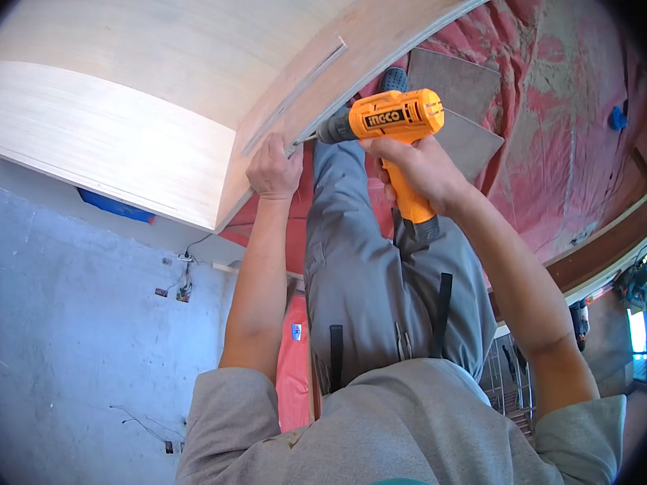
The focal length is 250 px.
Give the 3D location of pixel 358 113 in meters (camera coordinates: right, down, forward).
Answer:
(0.045, -0.161, 0.278)

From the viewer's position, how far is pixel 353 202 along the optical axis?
2.071 ft

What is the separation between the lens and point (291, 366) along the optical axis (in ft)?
6.383

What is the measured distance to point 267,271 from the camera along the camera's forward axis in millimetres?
409

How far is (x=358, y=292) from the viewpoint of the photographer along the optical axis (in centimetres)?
48.1

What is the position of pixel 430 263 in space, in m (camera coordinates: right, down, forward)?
(0.227, 0.043, 0.492)

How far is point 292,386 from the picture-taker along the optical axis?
6.034ft

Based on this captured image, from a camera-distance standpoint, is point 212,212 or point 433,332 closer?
point 433,332

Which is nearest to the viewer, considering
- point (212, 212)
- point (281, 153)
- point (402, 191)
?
point (402, 191)

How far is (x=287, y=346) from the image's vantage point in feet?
6.508

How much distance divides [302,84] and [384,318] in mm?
505

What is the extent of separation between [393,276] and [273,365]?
29.4cm

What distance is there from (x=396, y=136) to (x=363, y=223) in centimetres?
30.8

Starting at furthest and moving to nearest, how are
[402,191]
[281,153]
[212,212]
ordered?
[212,212]
[281,153]
[402,191]

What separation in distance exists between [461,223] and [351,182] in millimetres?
446

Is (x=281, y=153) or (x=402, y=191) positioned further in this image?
(x=281, y=153)

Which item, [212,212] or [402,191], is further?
[212,212]

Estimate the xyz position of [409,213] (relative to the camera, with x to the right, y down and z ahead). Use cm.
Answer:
(11.3, -3.8, 31.1)

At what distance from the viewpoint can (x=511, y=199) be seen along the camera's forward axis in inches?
52.14

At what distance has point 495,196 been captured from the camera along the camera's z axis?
126.2cm

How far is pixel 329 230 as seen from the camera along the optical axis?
1.891 ft

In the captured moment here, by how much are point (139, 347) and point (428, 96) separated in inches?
67.33

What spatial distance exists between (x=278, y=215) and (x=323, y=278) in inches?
6.57
